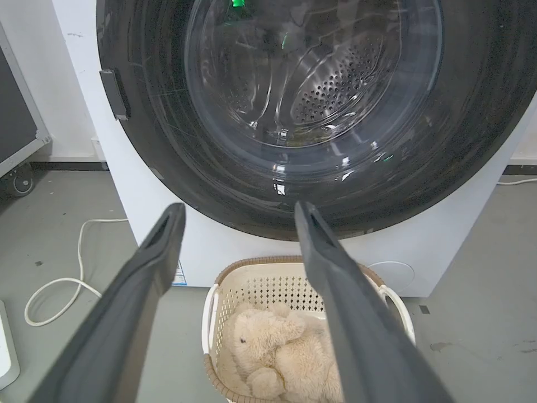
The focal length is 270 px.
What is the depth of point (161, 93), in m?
0.35
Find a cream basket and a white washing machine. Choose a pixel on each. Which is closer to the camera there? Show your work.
Cream basket: pixel (260, 280), depth: about 53.4 cm
White washing machine: pixel (345, 104), depth: about 39.0 cm
Compare the depths: 39.0 < 53.4
Answer: white washing machine
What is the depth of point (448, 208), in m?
0.43
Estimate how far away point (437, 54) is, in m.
0.32
